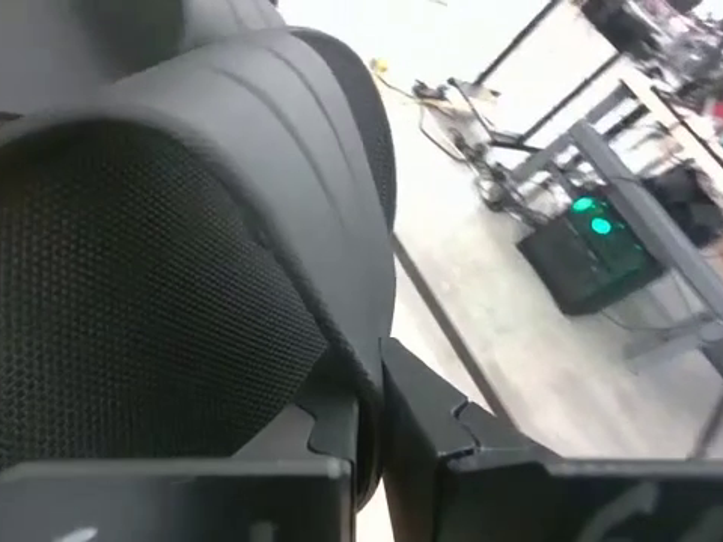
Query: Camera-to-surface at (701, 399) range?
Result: 2.86 metres
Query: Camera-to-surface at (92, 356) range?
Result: 0.10 metres
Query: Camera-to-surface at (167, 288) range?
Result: 0.11 metres
